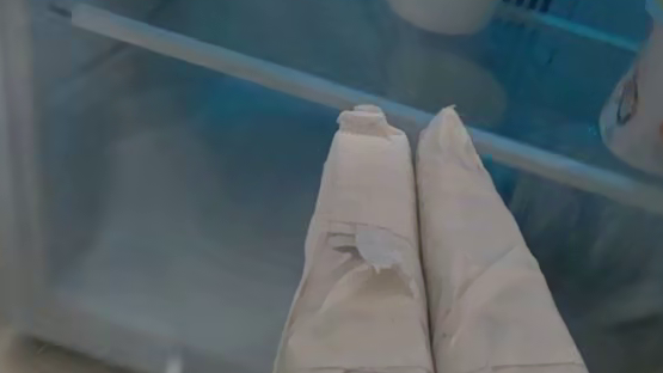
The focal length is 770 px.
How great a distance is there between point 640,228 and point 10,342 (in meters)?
0.32

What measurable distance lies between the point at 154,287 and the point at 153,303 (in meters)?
0.01

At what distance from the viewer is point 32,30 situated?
300 millimetres

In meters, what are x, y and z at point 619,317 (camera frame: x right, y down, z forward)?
(0.118, 0.054, 0.316)

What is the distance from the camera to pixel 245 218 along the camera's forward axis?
44.7 cm

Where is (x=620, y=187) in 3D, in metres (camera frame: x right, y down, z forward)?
(0.104, 0.000, 0.278)

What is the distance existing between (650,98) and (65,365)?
0.32m

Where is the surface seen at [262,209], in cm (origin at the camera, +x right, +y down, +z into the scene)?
(-4.1, 1.4, 45.4)

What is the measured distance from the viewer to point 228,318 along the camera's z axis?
0.40 m

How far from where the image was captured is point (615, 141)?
0.28 m

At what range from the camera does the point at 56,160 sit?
35.2cm

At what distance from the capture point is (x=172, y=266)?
1.350 ft

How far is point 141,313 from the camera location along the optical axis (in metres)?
0.39

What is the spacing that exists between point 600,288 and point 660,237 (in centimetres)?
3.3

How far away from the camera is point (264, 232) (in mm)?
442

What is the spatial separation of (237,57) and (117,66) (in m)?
0.10

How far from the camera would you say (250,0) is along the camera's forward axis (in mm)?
357

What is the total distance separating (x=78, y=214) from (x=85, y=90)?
0.07m
